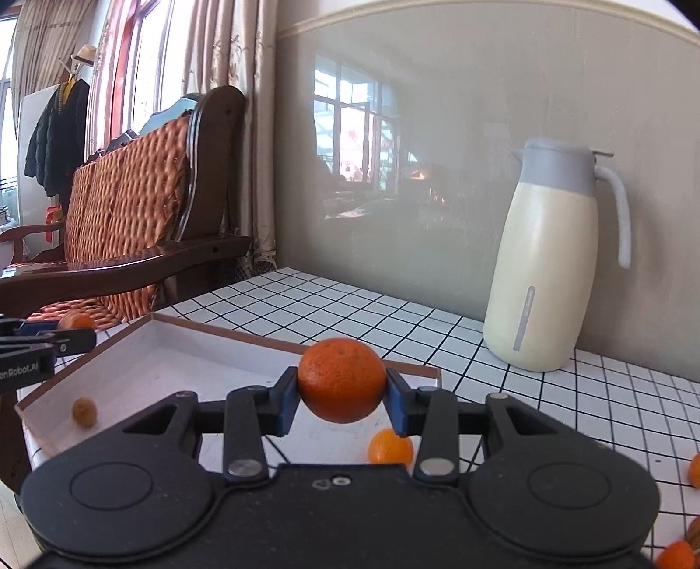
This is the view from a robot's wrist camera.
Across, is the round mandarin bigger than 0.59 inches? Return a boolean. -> true
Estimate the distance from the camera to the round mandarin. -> 4.8 inches
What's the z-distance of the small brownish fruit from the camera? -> 8.6 inches
